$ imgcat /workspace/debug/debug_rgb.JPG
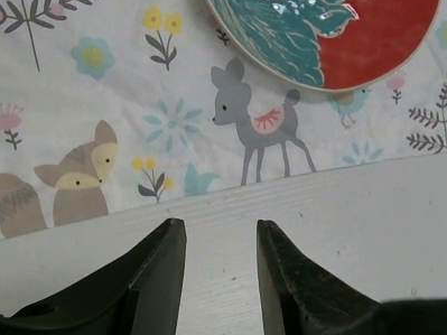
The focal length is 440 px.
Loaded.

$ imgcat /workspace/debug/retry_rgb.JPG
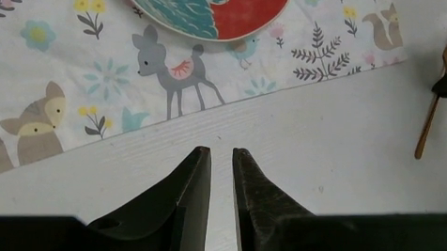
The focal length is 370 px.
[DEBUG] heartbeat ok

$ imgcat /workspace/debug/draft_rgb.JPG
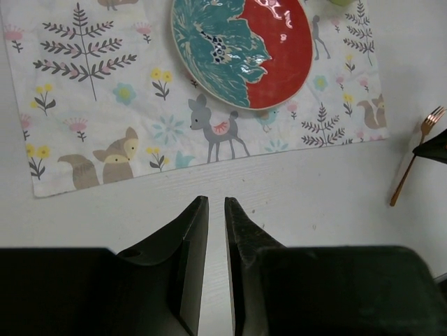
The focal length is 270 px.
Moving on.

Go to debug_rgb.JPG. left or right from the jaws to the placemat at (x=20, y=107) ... left
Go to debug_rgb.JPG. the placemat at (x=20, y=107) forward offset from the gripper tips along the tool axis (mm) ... 125
